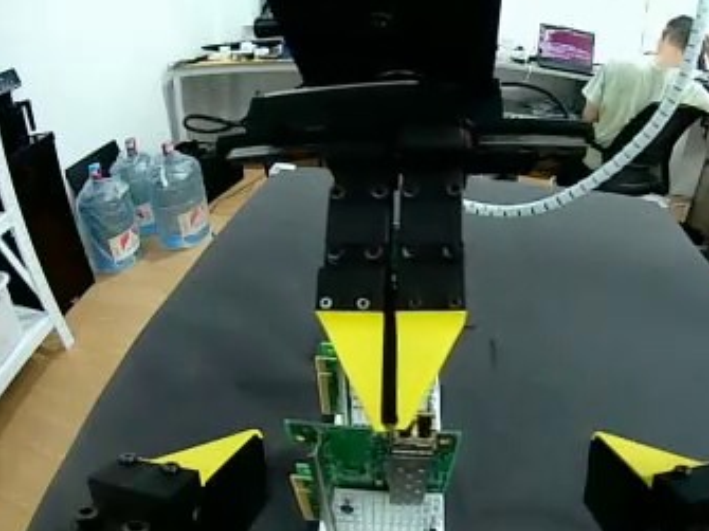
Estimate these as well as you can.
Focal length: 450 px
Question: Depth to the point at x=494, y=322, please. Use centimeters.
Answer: Somewhere near 41.8 centimeters.

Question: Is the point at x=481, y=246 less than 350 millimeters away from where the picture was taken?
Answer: No

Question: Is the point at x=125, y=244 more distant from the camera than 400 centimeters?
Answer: No

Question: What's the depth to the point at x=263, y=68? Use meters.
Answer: I'd say 2.374 meters.

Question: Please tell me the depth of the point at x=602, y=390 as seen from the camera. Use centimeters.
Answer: Depth: 33.3 centimeters.

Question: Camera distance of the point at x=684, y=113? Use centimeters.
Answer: Close to 132.6 centimeters.

